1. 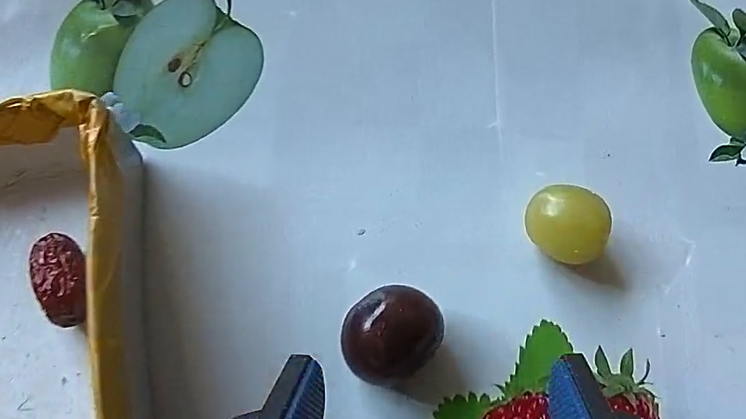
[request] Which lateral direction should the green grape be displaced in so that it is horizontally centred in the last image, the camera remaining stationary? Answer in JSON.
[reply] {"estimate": "left"}
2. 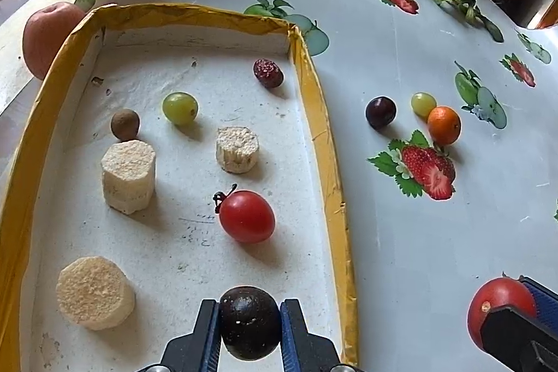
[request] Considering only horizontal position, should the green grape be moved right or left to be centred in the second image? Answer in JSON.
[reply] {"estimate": "left"}
